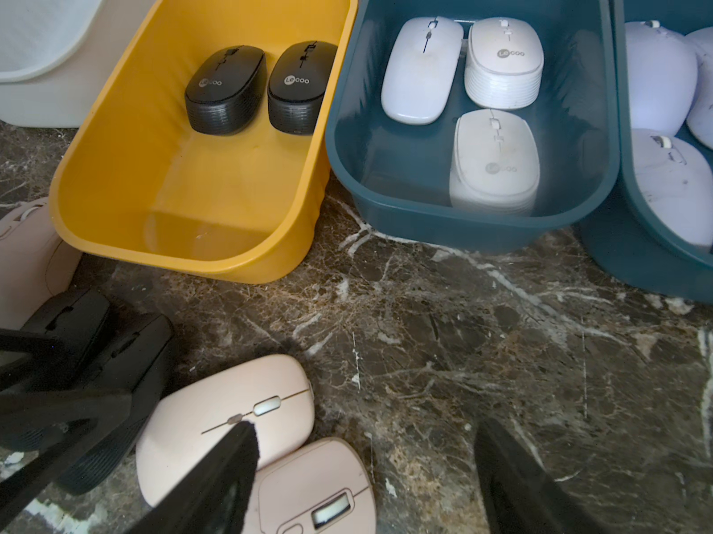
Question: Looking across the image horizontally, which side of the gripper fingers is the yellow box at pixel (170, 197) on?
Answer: left

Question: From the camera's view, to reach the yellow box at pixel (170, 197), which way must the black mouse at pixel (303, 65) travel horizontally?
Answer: left

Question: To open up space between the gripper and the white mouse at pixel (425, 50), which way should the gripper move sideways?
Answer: left

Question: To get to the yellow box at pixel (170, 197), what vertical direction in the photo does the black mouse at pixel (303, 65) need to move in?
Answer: down

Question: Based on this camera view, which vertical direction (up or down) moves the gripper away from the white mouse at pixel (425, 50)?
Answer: down

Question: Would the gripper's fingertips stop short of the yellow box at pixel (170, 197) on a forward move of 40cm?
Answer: no

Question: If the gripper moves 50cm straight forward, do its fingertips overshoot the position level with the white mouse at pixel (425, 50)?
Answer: yes

